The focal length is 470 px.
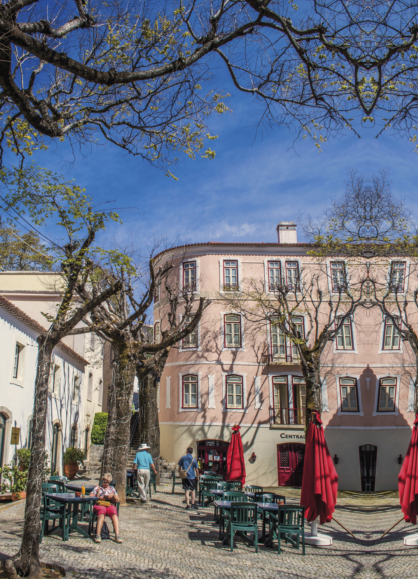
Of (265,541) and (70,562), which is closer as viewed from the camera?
(70,562)

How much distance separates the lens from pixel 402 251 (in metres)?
18.6

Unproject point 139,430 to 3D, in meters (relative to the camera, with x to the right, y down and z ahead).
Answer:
(-3.49, 7.10, 23.73)

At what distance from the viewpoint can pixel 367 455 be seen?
80.1 ft

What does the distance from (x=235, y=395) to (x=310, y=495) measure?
49.9 ft

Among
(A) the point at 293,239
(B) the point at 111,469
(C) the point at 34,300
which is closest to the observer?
(B) the point at 111,469

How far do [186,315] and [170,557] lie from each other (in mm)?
10370

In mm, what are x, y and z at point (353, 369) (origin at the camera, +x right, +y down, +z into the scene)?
(7889, 4379, 25609)

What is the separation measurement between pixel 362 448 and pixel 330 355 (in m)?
5.05

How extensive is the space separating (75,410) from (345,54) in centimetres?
2193

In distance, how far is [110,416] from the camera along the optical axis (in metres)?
13.8

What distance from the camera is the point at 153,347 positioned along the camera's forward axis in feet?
50.0

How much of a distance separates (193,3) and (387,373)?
2383 cm

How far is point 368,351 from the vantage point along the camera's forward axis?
84.7ft

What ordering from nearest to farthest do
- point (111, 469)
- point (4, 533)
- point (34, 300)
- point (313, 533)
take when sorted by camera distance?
point (4, 533) < point (313, 533) < point (111, 469) < point (34, 300)

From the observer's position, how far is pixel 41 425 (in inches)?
288

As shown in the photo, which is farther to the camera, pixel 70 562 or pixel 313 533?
pixel 313 533

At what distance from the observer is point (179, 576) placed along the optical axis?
284 inches

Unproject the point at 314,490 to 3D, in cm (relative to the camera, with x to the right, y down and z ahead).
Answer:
(222, 423, 990)

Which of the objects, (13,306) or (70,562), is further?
(13,306)

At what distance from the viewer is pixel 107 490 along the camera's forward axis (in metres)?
9.54

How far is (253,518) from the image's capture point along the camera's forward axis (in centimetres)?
1054

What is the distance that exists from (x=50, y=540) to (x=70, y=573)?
7.01 feet
